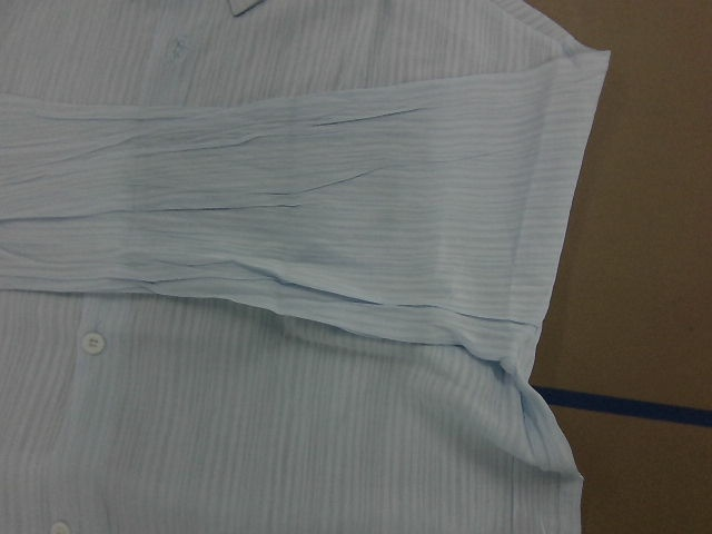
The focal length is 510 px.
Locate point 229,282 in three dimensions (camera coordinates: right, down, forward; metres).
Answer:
(-0.074, 0.010, 0.298)

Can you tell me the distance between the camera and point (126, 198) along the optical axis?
309mm

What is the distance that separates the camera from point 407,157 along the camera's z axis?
0.32 m

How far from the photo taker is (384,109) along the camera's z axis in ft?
1.05

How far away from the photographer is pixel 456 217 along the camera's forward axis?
0.31 meters

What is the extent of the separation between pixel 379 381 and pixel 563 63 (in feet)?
0.74

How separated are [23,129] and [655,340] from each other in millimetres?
404

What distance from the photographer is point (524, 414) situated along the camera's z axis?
11.03 inches

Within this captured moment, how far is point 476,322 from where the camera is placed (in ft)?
0.97

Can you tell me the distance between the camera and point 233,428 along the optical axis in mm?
296

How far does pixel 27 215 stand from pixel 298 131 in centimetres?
16.9

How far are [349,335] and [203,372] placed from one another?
88 mm

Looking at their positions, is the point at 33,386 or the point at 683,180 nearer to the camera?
the point at 33,386

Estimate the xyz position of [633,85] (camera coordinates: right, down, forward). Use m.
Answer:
(0.177, -0.115, 0.329)

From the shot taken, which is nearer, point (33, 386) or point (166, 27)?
point (33, 386)

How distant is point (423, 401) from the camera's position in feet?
0.98

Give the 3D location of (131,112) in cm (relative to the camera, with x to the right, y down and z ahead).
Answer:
(-13.9, -9.4, 31.7)

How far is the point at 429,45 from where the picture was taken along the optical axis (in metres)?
0.33

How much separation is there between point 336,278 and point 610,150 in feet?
0.62

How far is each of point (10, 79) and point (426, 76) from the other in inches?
10.22
